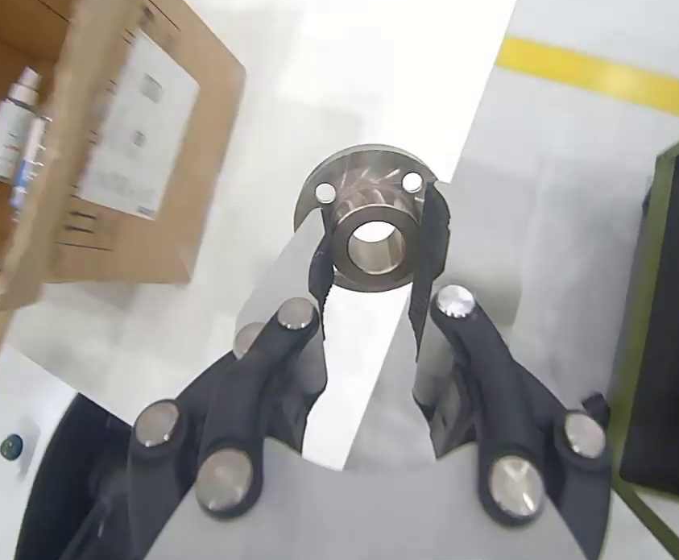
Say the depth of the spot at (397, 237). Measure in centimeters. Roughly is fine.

It's about 13 centimeters away.

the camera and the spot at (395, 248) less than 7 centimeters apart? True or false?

False.

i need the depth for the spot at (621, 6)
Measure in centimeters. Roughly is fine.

Looks like 82 centimeters.

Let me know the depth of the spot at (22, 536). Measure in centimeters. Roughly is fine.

76 centimeters.

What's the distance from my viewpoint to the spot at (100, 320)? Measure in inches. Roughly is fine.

17 inches.

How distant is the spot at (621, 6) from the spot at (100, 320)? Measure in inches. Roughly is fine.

They're about 52 inches apart.

